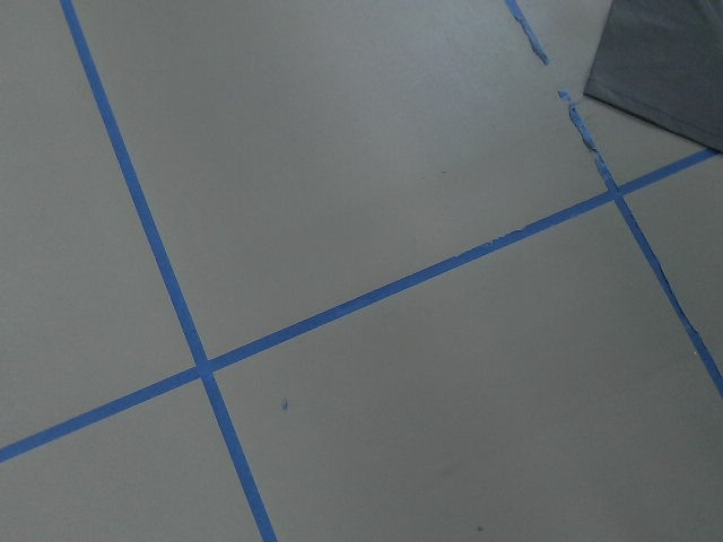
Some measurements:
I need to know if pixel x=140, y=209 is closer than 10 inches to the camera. Nope.
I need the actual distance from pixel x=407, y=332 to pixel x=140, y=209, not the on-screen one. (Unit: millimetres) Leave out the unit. 250
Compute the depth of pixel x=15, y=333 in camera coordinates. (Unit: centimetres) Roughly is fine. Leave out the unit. 42
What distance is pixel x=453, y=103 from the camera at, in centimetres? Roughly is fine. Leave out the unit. 50
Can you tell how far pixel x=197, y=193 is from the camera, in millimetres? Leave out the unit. 456
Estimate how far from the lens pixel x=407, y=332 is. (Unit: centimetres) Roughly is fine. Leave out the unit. 45
